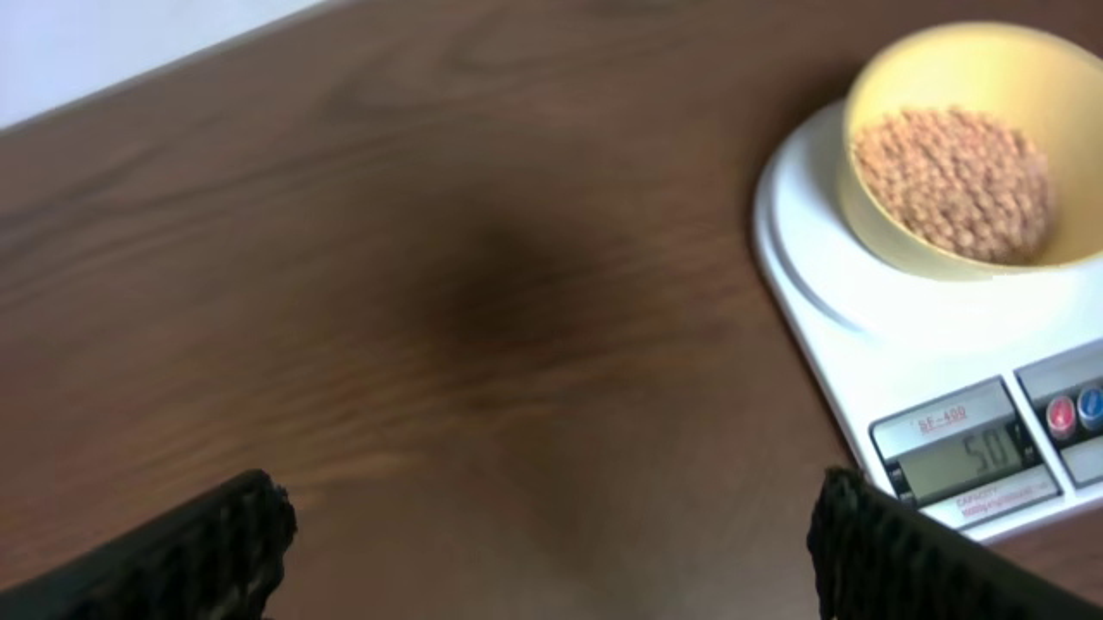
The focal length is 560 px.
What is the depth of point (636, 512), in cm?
27.3
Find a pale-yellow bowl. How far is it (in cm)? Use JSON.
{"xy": [1002, 69], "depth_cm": 25.0}
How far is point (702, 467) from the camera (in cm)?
27.6
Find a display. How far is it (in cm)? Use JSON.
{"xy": [974, 457], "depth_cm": 24.8}
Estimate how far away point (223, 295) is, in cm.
34.1
